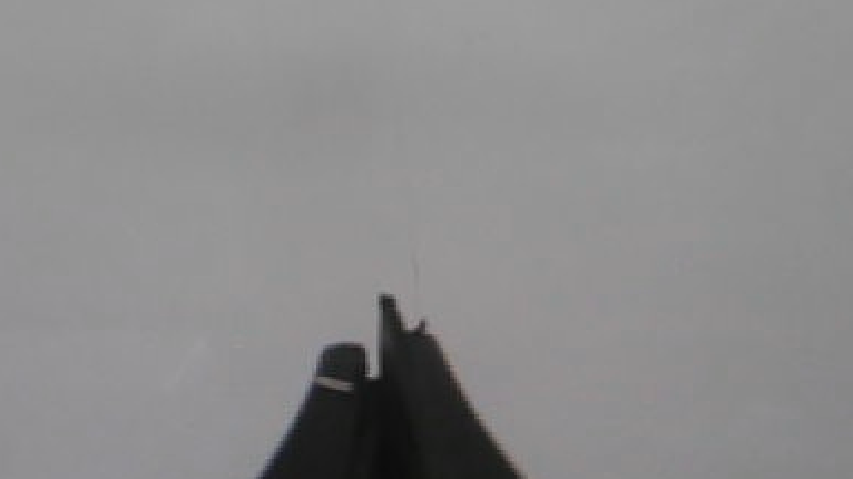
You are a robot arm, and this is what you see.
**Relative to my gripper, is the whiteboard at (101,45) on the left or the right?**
Left.

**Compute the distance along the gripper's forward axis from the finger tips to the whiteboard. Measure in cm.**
About 28.1 cm.

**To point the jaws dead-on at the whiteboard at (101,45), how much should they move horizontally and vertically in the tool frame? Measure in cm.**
Left 10.0 cm, down 4.1 cm.

